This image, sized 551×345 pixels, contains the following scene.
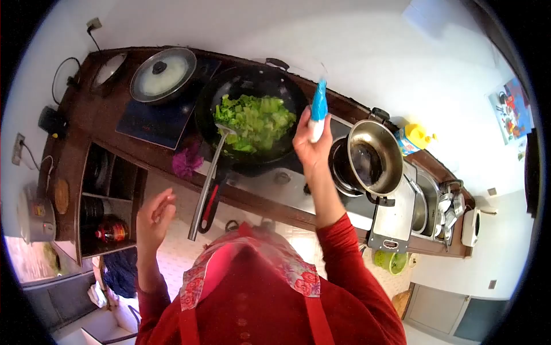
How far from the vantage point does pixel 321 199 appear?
360mm

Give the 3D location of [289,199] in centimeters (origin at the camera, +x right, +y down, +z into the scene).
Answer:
(6.9, 9.1, 59.4)

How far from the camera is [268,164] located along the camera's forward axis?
568 millimetres

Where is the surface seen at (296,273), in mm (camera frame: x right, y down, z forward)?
(43, 152, 234)

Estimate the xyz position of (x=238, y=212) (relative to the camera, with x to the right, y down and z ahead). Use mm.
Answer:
(-254, 340, 1450)

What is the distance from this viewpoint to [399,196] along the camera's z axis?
2.126ft

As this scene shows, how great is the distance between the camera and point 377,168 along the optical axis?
619mm

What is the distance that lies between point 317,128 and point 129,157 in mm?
683

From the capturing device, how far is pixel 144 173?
1.09 meters

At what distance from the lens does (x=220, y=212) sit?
1391mm

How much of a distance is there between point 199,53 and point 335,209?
0.74 meters

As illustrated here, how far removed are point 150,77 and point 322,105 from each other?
1.832 feet

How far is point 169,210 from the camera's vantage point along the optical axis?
268mm

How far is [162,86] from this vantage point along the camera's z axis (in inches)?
18.22

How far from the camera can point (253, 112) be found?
552 mm

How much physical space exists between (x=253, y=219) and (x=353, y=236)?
1.17m
